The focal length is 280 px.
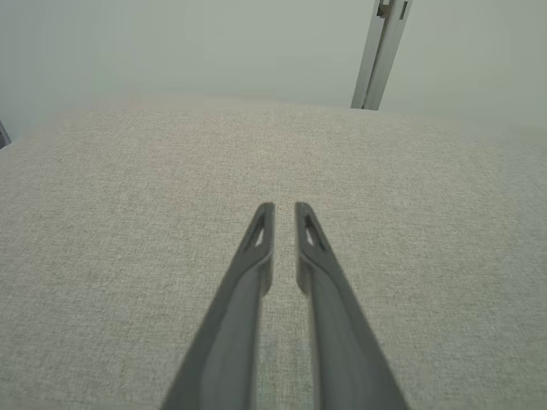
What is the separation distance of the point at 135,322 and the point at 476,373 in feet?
0.646

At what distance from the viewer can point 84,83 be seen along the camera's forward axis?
0.662 metres

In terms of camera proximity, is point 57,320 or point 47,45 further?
point 47,45

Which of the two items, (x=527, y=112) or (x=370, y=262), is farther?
(x=527, y=112)

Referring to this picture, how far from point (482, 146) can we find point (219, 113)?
342mm

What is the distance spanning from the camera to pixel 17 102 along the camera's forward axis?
0.687 meters

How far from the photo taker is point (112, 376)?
142 mm

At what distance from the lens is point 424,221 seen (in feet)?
0.752

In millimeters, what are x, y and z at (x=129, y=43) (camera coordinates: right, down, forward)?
(-324, -366, 601)

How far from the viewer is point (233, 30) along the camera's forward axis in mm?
585

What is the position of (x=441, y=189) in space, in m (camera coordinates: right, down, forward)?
(0.163, -0.015, 0.260)

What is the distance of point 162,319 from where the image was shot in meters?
0.162

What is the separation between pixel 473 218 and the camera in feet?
0.766

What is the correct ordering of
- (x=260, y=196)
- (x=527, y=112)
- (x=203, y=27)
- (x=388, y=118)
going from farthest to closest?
(x=527, y=112) → (x=203, y=27) → (x=388, y=118) → (x=260, y=196)

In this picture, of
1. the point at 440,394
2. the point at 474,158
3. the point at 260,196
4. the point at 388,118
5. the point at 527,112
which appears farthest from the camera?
the point at 527,112

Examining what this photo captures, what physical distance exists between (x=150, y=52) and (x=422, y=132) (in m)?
0.603

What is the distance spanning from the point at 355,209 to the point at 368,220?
15 millimetres

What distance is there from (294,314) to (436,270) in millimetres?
110

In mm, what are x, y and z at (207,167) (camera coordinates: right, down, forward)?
(-63, -37, 266)

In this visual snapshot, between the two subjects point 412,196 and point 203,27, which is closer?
point 412,196

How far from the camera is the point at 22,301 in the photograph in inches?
6.45

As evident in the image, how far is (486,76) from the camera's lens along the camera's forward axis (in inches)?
25.03

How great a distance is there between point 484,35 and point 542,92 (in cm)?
24.7
